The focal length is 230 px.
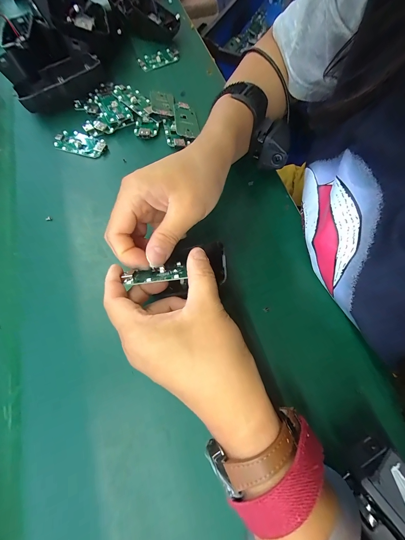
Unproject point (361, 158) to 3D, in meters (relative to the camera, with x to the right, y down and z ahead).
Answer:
(0.129, -0.091, 0.185)

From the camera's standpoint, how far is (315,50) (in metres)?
0.226

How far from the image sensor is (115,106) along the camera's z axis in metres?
0.291

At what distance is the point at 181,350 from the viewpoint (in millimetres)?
133

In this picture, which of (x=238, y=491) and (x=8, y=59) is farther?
(x=8, y=59)

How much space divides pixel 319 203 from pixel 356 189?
0.051 m

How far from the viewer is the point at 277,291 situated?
0.740 feet

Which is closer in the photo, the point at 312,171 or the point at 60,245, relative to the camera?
the point at 312,171

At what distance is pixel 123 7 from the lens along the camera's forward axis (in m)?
0.366

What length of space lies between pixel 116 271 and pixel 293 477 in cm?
17.0

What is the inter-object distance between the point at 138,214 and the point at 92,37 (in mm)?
311

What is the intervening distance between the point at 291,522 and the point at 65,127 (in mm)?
410

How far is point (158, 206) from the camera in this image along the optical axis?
17.8cm

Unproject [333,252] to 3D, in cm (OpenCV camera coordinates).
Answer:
(10.8, -1.5, 18.8)

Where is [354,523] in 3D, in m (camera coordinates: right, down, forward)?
(0.076, 0.127, 0.114)

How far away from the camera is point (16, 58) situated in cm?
28.2

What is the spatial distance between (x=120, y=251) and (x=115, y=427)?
0.286m

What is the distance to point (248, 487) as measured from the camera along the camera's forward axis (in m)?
0.117

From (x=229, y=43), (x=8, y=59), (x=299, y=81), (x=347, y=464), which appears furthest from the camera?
(x=229, y=43)

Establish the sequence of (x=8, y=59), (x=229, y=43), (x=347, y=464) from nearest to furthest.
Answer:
(x=347, y=464), (x=8, y=59), (x=229, y=43)

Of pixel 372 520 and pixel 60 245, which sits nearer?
pixel 372 520

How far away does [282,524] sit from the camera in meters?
0.108

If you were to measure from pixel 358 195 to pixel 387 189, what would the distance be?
18 millimetres
